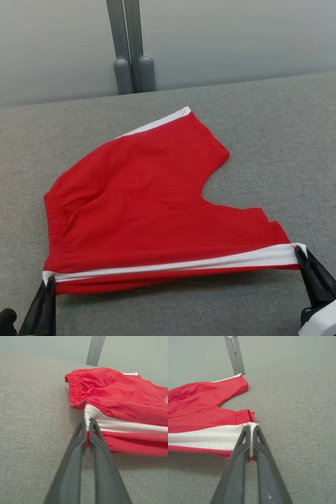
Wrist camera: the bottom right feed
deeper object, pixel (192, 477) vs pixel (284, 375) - pixel (284, 375)
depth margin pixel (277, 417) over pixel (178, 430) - 0.070 m
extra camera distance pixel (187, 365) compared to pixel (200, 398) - 0.454 m
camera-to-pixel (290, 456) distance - 0.163 m
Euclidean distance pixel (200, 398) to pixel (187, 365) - 0.629 m
